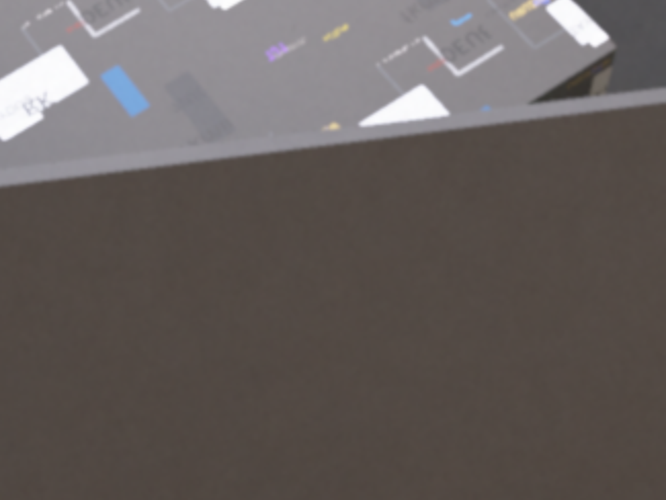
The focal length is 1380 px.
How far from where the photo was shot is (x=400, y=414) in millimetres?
331

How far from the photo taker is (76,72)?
1.338ft

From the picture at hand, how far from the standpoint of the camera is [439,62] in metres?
0.40

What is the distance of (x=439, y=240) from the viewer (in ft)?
1.03

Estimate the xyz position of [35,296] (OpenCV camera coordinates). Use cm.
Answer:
(-6.0, 0.9, 27.6)

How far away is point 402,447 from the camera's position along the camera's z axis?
1.100 ft

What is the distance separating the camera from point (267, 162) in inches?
11.29

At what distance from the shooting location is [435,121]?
1.007 feet

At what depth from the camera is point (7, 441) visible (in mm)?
287

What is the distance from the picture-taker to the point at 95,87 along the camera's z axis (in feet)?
1.33
